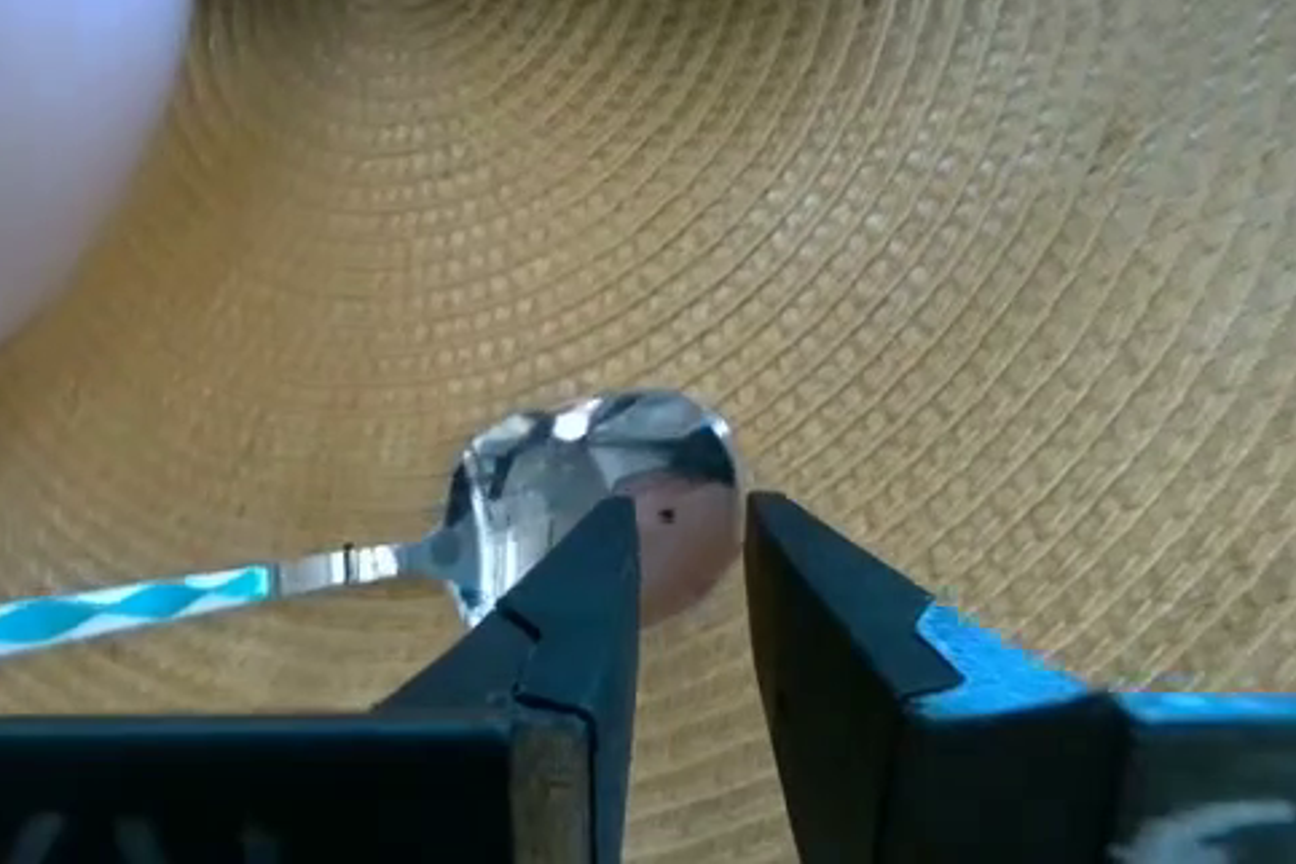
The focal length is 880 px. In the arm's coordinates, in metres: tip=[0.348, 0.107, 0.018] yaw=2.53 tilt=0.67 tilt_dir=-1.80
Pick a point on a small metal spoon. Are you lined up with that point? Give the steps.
Small metal spoon: pixel (537, 478)
Going straight down, the gripper lands at: (725, 547)
Error right in the image ≈ -0.030 m
Error up in the image ≈ 0.011 m
Image right, in the arm's axes = (cos(yaw), sin(yaw)) = (cos(2.53), sin(2.53)) = (-0.819, 0.574)
Image up, in the arm's axes = (-sin(yaw), cos(yaw)) = (-0.574, -0.819)
Move = error right × image right + error up × image up = -0.030 × (-0.819, 0.574) + 0.011 × (-0.574, -0.819) = (0.018, -0.026) m
Target = tip + move = (0.348, 0.107) + (0.018, -0.026) = (0.366, 0.081) m
Distance to move = √(0.018² + (-0.026)²) = 0.032 m
Lined up (within 0.02 m)? 0.032 ≥ 0.02, so no
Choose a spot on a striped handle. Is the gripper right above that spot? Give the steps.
Striped handle: pixel (30, 621)
Going straight down, the gripper lands at: (725, 547)
Error right in the image ≈ -0.127 m
Error up in the image ≈ -0.012 m
Image right, in the arm's axes = (cos(yaw), sin(yaw)) = (cos(2.53), sin(2.53)) = (-0.819, 0.574)
Image up, in the arm's axes = (-sin(yaw), cos(yaw)) = (-0.574, -0.819)
Move = error right × image right + error up × image up = -0.127 × (-0.819, 0.574) + (-0.012) × (-0.574, -0.819) = (0.111, -0.063) m
Target = tip + move = (0.348, 0.107) + (0.111, -0.063) = (0.459, 0.044) m
Distance to move = √(0.111² + (-0.063)²) = 0.128 m
Lined up (within 0.02 m)? 0.128 ≥ 0.02, so no
